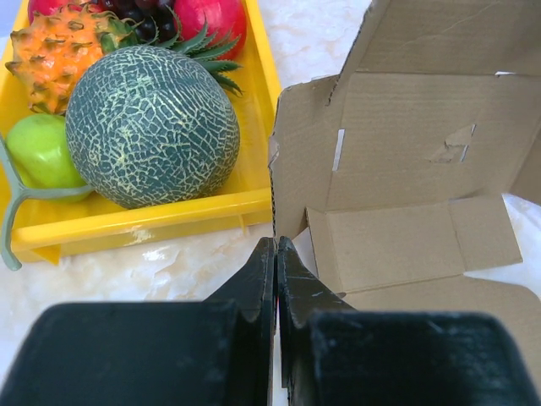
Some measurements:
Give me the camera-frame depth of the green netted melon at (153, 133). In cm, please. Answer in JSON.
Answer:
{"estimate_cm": 19.2}
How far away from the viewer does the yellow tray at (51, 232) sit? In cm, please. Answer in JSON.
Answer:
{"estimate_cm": 21.3}
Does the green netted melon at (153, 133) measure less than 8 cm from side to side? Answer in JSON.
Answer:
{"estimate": false}
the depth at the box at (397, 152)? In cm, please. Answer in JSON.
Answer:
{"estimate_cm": 22.3}
